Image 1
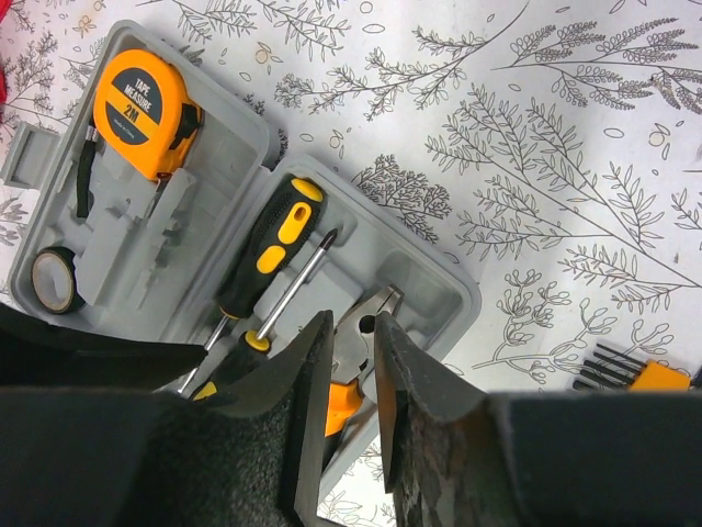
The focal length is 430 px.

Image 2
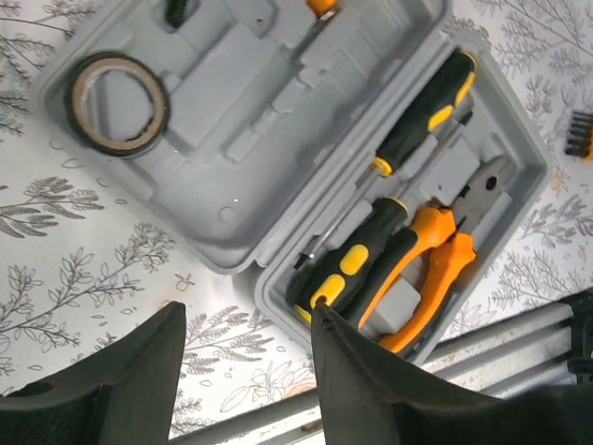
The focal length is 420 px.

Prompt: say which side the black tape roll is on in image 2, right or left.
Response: left

